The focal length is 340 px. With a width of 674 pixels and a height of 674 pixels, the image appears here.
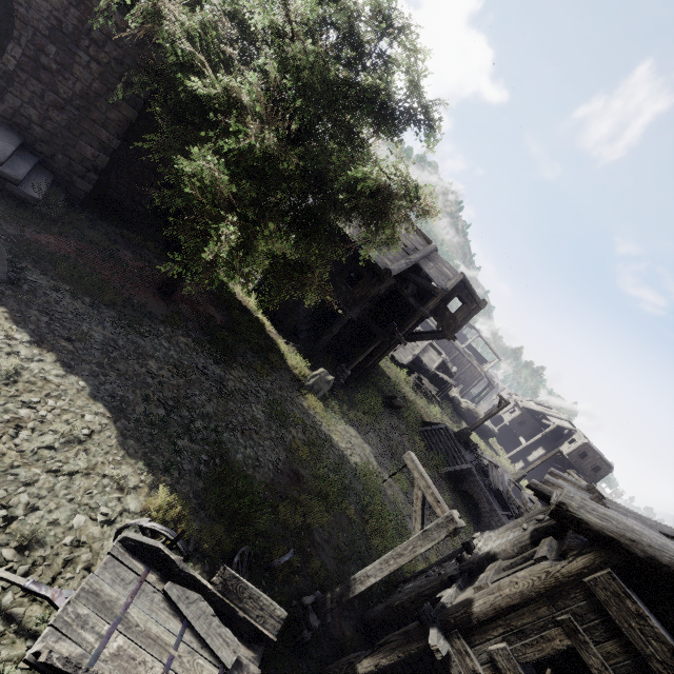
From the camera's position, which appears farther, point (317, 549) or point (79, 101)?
point (79, 101)

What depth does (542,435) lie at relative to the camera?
4275 cm

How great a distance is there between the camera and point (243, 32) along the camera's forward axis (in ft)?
32.1

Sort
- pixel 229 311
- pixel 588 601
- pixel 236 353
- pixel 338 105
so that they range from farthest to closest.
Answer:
pixel 229 311 > pixel 236 353 > pixel 338 105 > pixel 588 601

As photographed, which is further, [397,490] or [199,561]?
[397,490]

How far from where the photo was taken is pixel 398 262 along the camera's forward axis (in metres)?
17.6

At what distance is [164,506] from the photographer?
21.4 ft

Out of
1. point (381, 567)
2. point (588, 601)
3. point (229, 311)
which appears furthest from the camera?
point (229, 311)

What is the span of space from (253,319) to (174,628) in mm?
13757

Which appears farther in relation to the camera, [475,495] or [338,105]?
[475,495]

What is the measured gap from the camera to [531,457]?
44188 mm

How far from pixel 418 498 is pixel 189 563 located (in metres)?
4.48

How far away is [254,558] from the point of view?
7.49 m

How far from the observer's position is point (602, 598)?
4.84 m

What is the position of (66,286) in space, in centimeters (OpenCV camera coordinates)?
(-747, -138, 932)

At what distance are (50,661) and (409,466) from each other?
535cm

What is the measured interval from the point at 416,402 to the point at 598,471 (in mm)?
29332

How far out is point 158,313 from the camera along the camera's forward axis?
1173cm

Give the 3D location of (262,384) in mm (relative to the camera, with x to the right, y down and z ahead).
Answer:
(-2983, 1925, 13539)

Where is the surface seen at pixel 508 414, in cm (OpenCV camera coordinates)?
(2377, 1075, 4681)

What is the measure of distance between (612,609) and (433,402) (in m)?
32.1

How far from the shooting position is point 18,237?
941 cm

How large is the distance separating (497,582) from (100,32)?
17.8m
